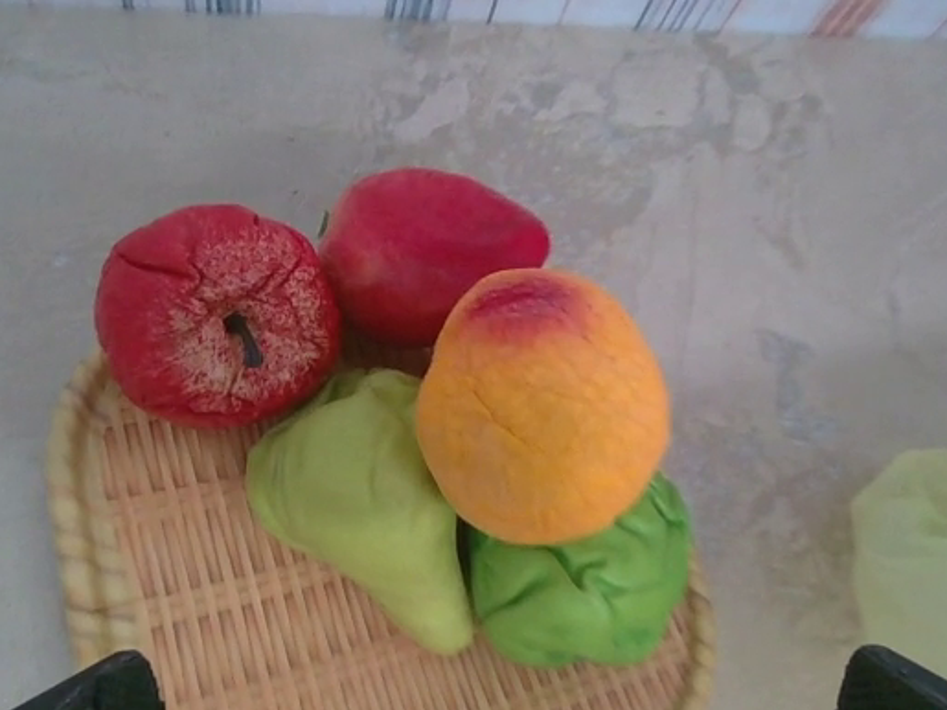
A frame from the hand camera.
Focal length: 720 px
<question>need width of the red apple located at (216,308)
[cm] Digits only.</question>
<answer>5.9</answer>
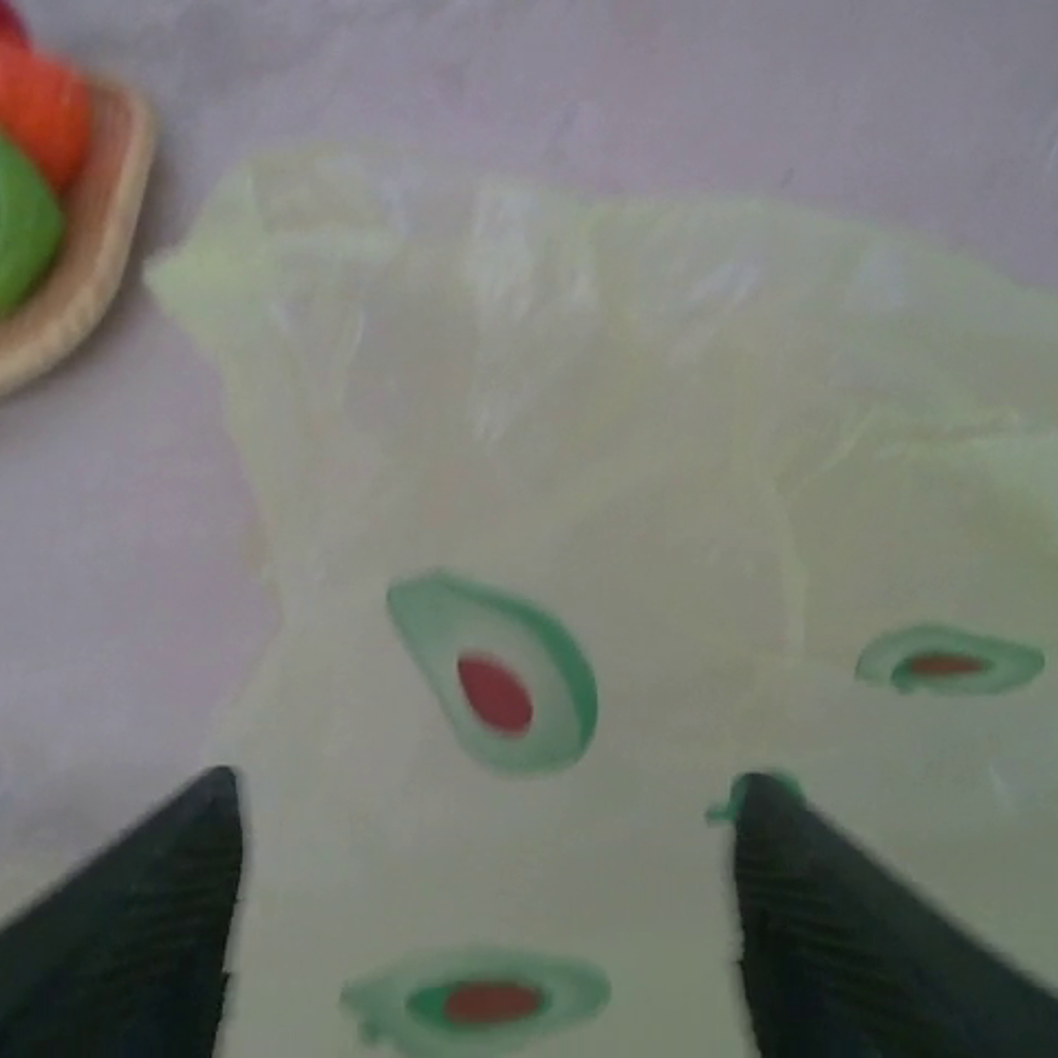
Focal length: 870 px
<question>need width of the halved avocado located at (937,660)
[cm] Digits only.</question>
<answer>2.0</answer>
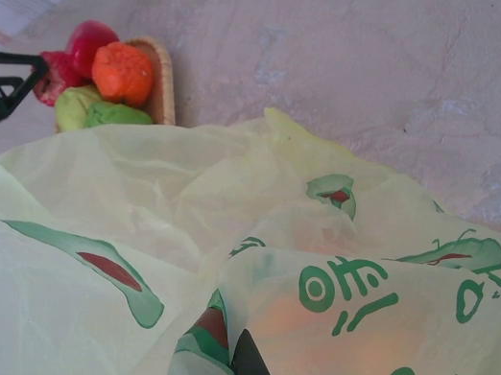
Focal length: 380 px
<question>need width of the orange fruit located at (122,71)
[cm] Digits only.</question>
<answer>6.0</answer>
